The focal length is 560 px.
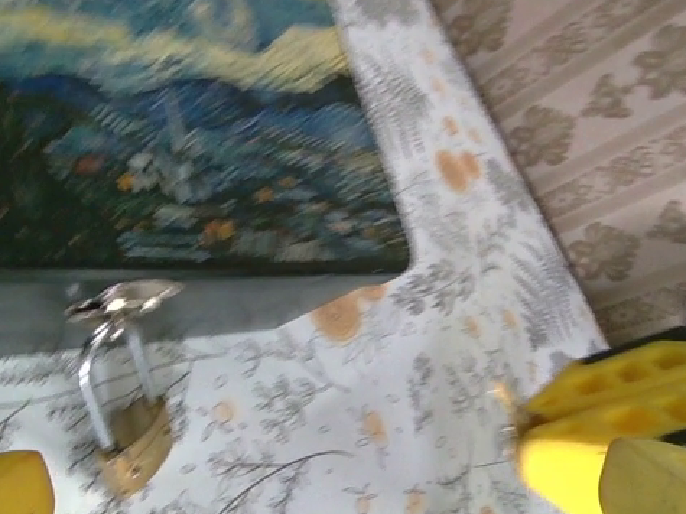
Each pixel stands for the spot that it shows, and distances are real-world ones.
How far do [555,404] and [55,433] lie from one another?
0.165 m

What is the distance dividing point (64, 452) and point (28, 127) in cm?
11.6

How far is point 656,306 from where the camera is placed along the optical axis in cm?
59.9

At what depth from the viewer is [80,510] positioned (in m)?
0.186

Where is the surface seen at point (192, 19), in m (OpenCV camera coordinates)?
(-0.052, -0.082, 0.193)

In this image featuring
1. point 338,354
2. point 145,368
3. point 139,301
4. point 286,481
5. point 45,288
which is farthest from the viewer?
point 338,354

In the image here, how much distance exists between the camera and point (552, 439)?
152mm

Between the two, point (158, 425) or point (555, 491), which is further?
point (158, 425)

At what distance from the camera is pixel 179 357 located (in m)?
0.236

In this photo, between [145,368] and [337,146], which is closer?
[145,368]

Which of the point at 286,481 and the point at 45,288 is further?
the point at 286,481

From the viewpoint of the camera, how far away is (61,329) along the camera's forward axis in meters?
0.170

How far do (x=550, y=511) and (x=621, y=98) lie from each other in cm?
39.8

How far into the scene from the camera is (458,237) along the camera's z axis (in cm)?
44.7

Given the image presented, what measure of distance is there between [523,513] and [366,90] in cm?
31.8

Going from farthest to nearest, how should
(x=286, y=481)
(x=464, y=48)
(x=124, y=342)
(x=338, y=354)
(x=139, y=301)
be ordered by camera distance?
1. (x=464, y=48)
2. (x=338, y=354)
3. (x=286, y=481)
4. (x=124, y=342)
5. (x=139, y=301)

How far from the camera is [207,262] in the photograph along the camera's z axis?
158 millimetres

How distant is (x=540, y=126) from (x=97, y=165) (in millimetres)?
561

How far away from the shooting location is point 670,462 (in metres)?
0.081

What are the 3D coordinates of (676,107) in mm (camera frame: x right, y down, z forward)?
(313, -140, 544)

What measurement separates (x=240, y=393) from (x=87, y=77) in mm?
150

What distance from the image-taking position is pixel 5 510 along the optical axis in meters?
0.079

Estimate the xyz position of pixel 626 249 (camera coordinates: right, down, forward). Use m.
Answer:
(0.295, -0.008, 0.601)
